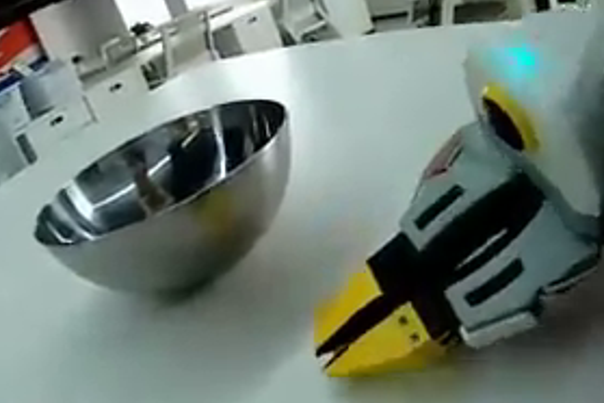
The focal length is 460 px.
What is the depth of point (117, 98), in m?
2.544
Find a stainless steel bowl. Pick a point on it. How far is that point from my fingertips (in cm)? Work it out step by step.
Where the fingertips would meet: at (250, 390), depth ≈ 12.4 cm
Stainless steel bowl: at (111, 237), depth ≈ 24.3 cm
Ahead = object depth - fingertip depth = 24.3 - 12.4 = 11.9 cm
Right of the fingertips ≈ -7.9 cm
Down from the fingertips ≈ -3.7 cm
Total distance = sqrt(ahead^2 + right^2 + down^2) = sqrt(11.9^2 + (-7.9)^2 + (-3.7)^2) = 14.8 cm
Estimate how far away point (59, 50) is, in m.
6.283
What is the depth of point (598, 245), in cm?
13.8
